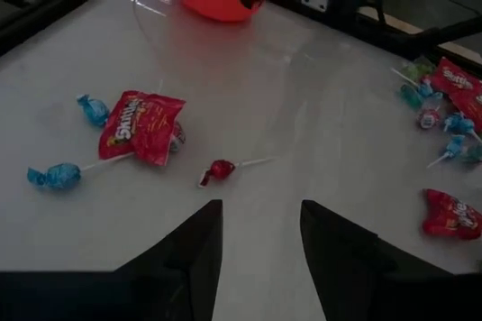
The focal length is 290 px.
Input: If the arm must stay on the far side of the red packet located at (454, 220) from the blue-wrapped lollipop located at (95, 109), which side of the red packet located at (454, 220) should it be on, left or right?
(A) left
(B) right
Output: B
Input: If the red packet located at (454, 220) slides right in the image, does the sideways gap between it and the blue-wrapped lollipop get smaller?
(A) yes
(B) no
Output: B
Input: If you crop this photo a little at a time from the bottom edge, which of the red packet located at (454, 220) or the blue-wrapped lollipop gets cut off first?
(A) the blue-wrapped lollipop
(B) the red packet
Output: B
